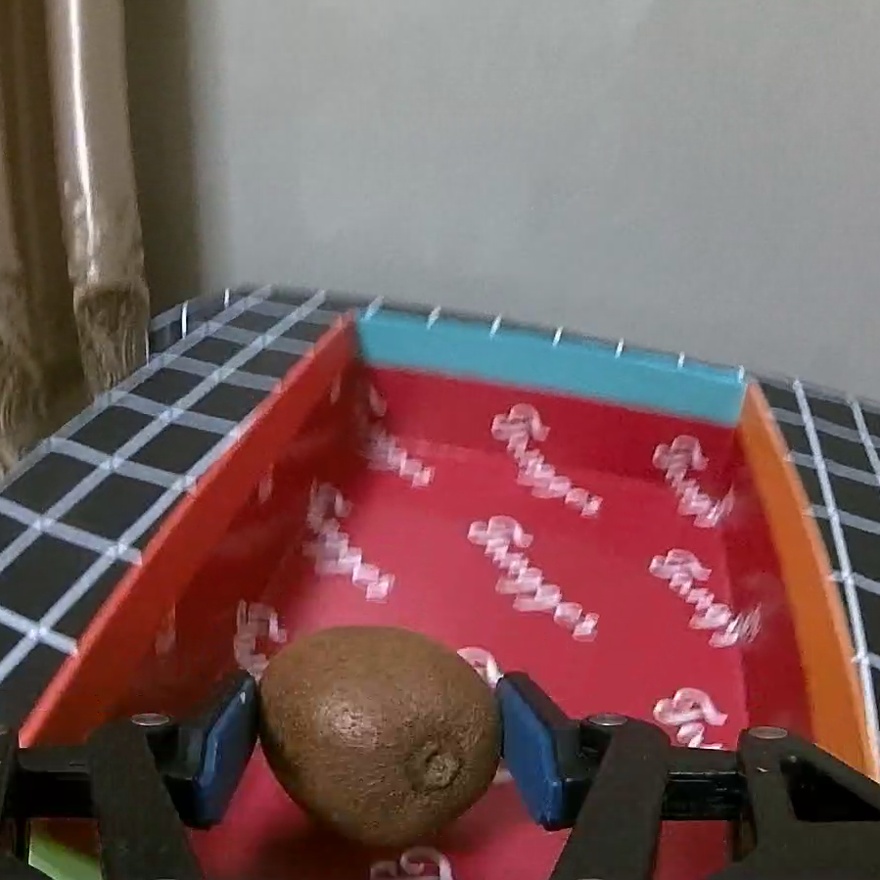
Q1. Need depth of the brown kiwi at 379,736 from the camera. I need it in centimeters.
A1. It's 12.2 centimeters away.

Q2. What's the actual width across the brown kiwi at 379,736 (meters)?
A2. Approximately 0.046 meters.

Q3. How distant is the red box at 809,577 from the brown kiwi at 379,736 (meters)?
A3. About 0.130 meters.

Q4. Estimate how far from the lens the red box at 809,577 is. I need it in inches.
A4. The depth is 6.8 inches.

